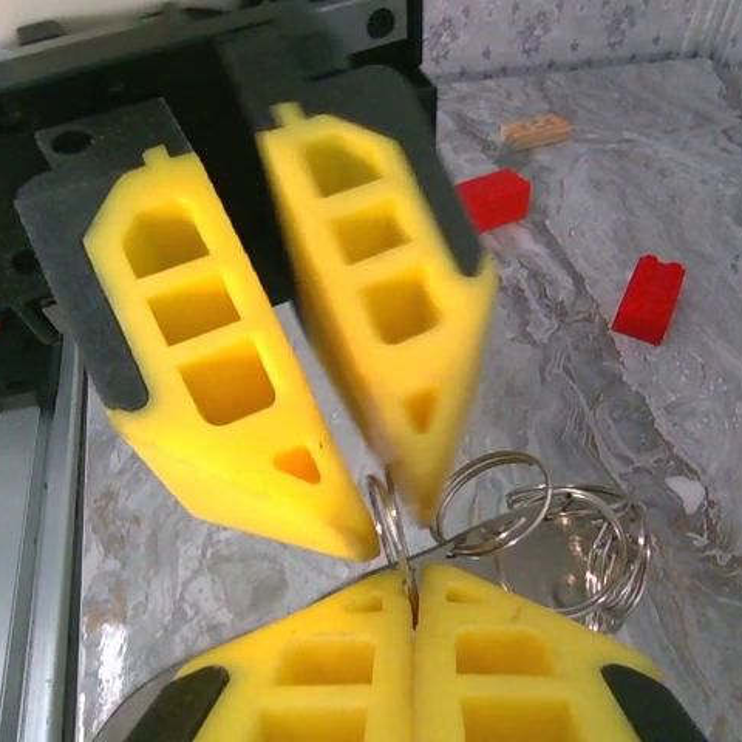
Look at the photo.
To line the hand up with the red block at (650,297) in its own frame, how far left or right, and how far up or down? Right 6.1 in / down 1.9 in
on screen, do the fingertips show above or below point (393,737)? Above
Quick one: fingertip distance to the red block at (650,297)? About 13.3 in
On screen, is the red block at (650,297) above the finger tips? Yes
